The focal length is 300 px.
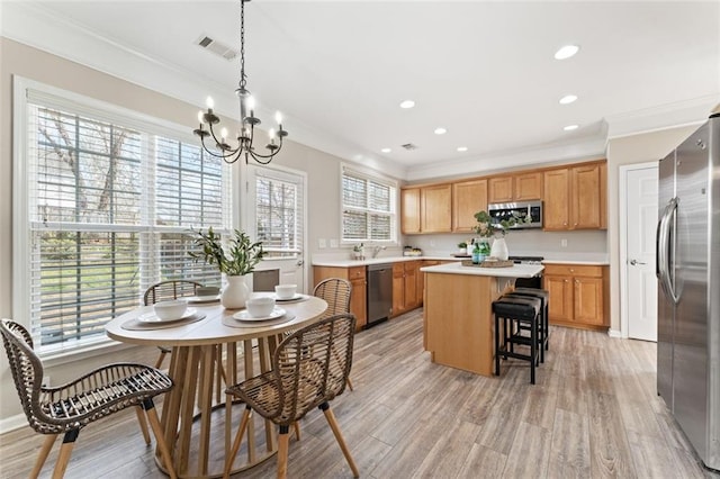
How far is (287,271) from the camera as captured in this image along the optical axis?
3742 mm

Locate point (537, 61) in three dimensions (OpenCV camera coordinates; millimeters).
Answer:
(1514, -1523, 2541)

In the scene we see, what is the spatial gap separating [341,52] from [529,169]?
383cm

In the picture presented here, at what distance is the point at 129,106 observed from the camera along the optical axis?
2439 millimetres

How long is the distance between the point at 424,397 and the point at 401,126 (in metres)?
3.25

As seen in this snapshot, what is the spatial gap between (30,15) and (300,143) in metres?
2.43

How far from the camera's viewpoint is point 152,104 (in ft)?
8.47

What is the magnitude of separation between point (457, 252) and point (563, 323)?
2073 millimetres

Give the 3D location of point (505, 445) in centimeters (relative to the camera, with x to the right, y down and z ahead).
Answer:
(87, 124, 178)

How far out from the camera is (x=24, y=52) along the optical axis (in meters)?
1.98

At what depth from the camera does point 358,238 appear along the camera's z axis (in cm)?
512

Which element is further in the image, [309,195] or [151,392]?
[309,195]

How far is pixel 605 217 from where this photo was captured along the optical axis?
4.14 metres

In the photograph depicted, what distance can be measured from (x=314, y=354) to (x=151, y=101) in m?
2.66

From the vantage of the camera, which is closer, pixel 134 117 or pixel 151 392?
pixel 151 392

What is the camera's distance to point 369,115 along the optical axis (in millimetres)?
3672

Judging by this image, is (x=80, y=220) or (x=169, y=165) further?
(x=169, y=165)

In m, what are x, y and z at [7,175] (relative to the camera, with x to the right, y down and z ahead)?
(-2.26, -0.41, 1.91)

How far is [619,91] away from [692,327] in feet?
8.43

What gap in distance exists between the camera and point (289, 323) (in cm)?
152

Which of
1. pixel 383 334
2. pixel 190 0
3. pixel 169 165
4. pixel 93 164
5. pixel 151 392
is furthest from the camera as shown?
pixel 383 334

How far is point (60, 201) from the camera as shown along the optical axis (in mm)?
2121

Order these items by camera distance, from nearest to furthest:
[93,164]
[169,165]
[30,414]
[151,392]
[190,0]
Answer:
[30,414] < [151,392] < [190,0] < [93,164] < [169,165]
